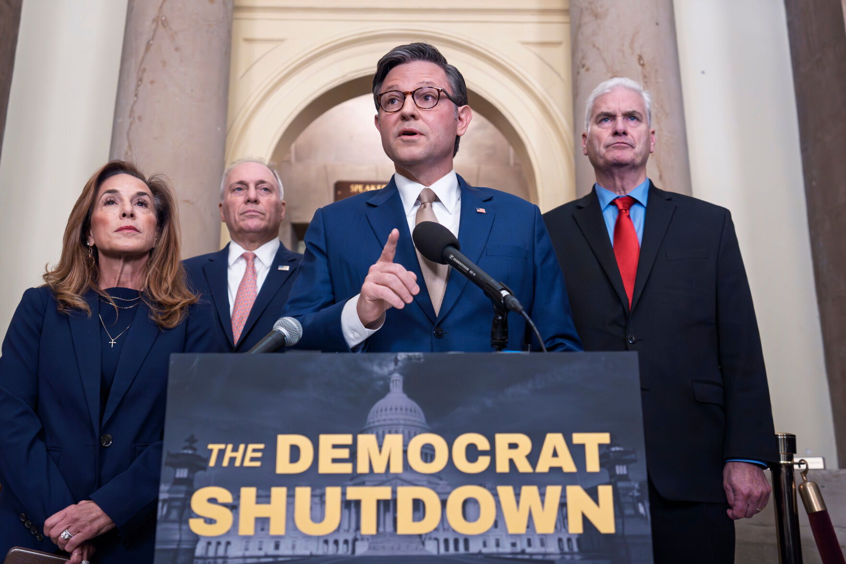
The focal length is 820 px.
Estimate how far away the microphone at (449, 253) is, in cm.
130.0
